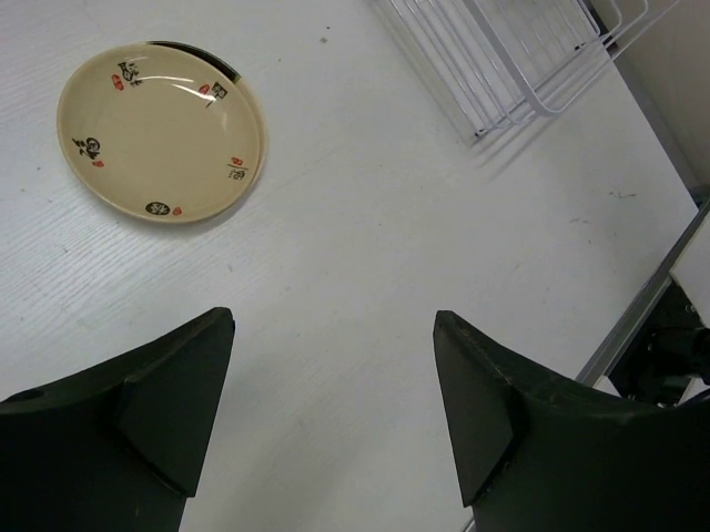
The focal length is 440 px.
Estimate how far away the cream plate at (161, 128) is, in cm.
34.0
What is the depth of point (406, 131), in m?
0.467
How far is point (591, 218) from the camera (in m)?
0.562
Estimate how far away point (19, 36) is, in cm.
33.9
